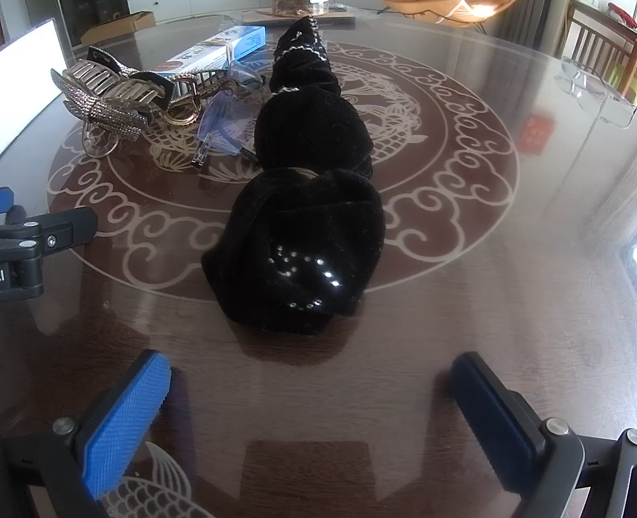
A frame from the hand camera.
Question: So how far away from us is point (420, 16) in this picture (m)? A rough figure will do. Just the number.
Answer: 1.42

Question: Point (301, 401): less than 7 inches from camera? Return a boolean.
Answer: true

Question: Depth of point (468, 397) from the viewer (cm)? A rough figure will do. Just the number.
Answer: 9

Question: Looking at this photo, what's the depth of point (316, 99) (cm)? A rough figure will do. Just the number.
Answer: 13

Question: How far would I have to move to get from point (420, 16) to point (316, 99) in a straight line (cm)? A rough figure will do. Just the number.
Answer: 189

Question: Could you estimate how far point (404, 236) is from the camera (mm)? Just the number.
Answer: 152

